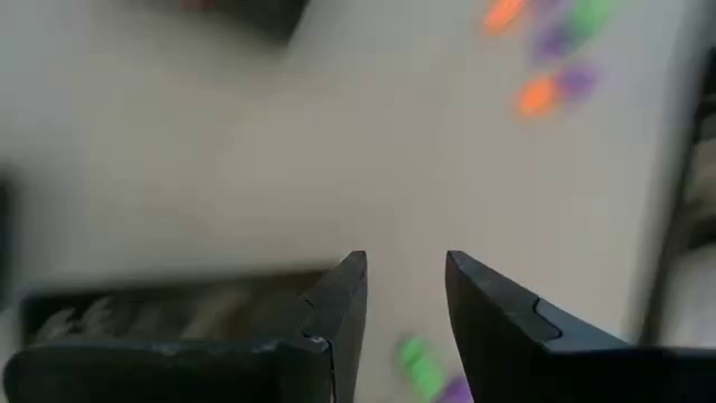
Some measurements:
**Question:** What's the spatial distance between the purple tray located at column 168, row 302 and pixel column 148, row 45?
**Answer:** ~0.166 meters

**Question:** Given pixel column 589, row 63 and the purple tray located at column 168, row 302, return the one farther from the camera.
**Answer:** Pixel column 589, row 63

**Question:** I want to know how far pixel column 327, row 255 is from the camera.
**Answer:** ~0.243 meters

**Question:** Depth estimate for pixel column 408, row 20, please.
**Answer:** ~0.252 meters

